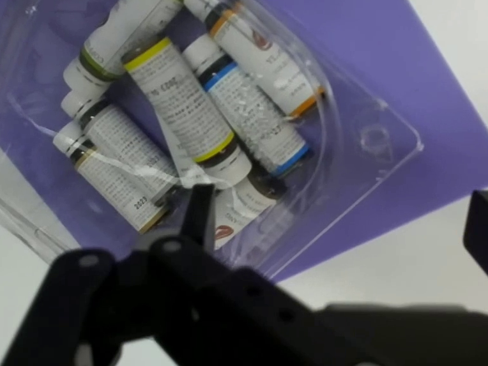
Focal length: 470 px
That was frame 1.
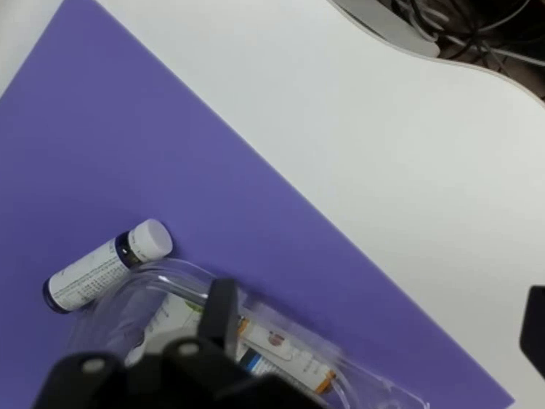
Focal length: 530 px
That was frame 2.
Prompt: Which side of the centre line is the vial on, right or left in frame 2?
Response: Left

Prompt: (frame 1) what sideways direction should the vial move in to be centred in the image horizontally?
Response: Right

